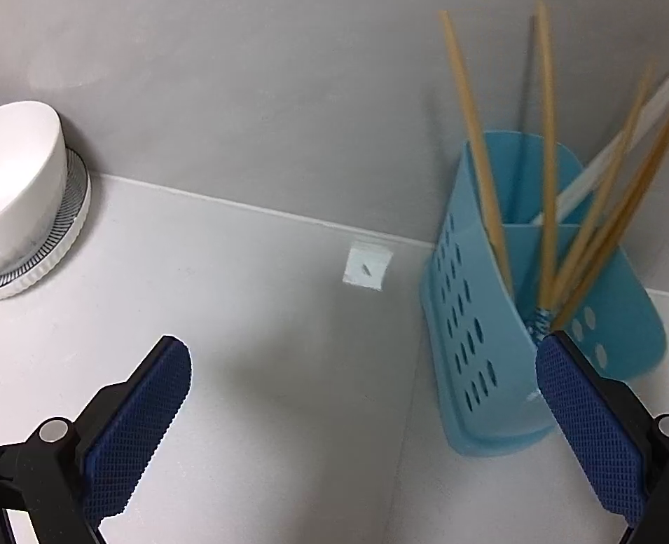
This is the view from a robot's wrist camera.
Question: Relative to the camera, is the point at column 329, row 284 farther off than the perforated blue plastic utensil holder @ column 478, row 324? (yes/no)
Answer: Yes.

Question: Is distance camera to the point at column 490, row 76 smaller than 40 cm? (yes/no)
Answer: Yes.

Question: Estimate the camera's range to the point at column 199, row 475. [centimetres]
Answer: 23.6

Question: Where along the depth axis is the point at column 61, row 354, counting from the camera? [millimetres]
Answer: 269

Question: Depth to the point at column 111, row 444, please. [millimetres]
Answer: 71

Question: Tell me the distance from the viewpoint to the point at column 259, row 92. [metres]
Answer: 0.262

